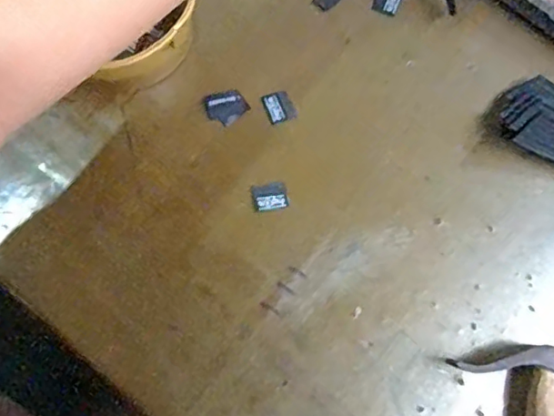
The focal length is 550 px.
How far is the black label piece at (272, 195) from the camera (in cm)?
40.2
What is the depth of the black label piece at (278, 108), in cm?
42.0
